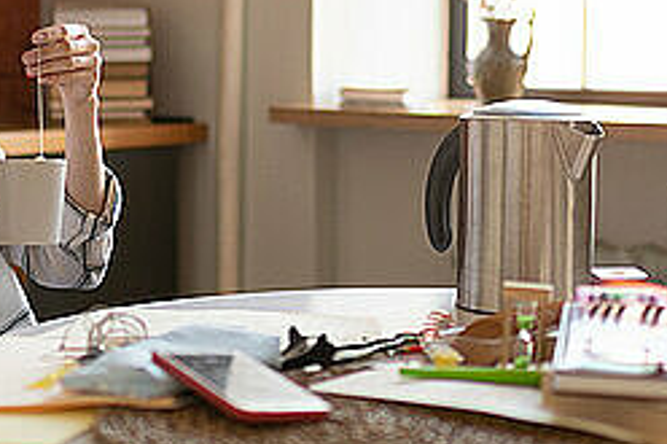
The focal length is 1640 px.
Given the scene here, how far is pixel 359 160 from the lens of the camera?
3.35 metres

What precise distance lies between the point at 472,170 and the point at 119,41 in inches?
74.2

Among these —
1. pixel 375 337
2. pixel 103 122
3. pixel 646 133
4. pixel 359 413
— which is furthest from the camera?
pixel 103 122

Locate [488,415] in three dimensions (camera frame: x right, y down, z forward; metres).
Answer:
(0.12, 0.14, 1.25)

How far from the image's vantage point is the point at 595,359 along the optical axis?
1246mm

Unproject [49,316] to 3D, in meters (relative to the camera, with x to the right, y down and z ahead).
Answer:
(-0.55, 0.18, 3.19)

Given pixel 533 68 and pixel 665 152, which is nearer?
pixel 665 152

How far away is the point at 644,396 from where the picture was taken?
119 centimetres

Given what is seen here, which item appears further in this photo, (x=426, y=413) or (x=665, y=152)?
(x=665, y=152)

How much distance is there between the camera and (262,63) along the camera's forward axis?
133 inches

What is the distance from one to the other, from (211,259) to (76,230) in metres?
1.44

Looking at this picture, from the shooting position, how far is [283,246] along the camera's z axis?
341cm

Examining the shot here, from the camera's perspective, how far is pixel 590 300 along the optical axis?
4.52 feet

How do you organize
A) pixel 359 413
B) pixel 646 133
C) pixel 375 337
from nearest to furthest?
pixel 359 413 < pixel 375 337 < pixel 646 133

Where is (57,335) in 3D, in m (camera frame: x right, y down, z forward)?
(-0.26, 0.11, 1.56)

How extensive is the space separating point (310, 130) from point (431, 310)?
163 centimetres

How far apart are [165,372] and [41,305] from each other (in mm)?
1929

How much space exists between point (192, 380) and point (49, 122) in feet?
7.13

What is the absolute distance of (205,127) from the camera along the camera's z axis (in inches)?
136

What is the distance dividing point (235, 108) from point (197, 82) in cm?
14

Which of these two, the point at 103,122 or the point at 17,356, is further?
the point at 103,122

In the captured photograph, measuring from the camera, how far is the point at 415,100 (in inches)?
139

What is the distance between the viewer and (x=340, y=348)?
4.74 ft
